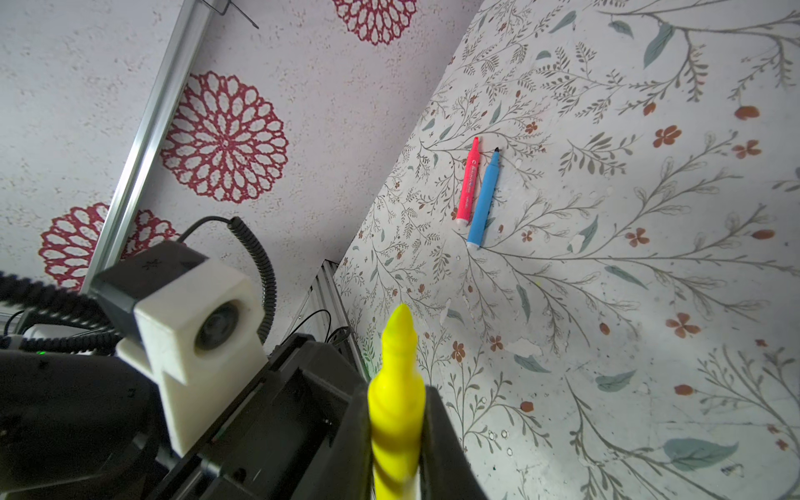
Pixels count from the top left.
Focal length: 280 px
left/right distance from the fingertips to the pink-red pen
right by 97 mm

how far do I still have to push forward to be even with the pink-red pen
289 mm

